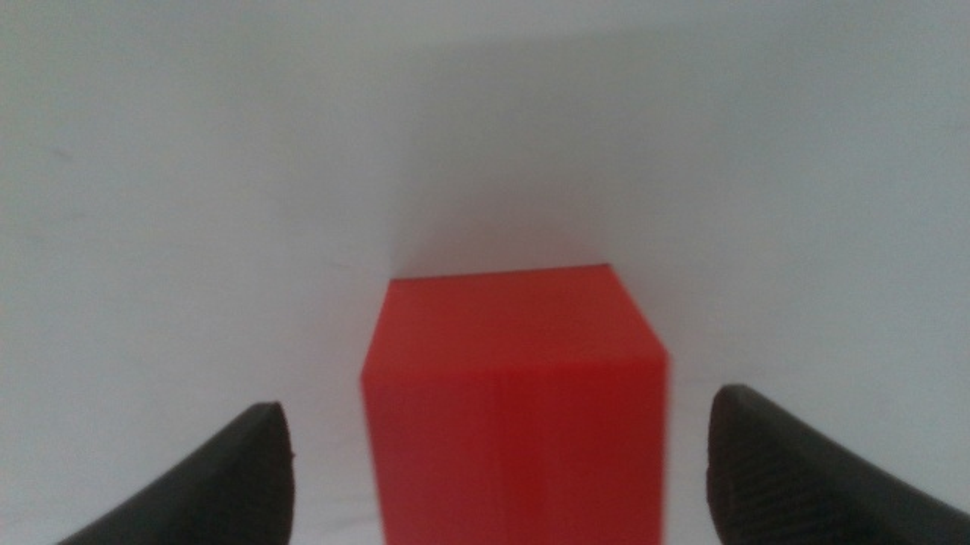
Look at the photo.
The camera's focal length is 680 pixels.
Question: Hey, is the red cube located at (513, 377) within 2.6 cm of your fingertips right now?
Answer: yes

